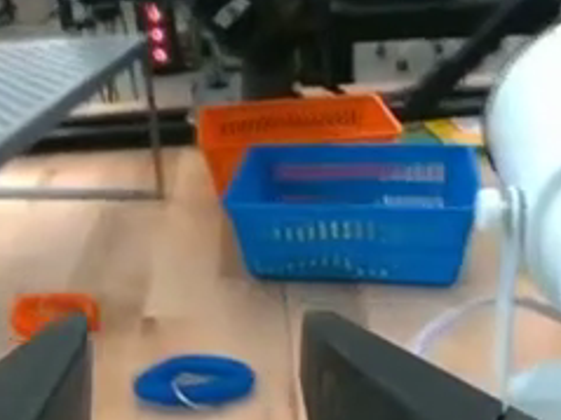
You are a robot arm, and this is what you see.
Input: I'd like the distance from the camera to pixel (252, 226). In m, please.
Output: Its depth is about 0.476 m.
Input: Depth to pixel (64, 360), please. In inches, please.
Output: 3.3 in or so.
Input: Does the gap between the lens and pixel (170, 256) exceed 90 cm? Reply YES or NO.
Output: NO
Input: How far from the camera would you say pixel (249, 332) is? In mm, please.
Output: It's about 445 mm away.
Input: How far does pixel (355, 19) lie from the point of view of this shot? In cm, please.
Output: 107.1 cm from the camera.
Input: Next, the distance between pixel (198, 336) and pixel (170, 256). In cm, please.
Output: About 10.6 cm, straight-line.
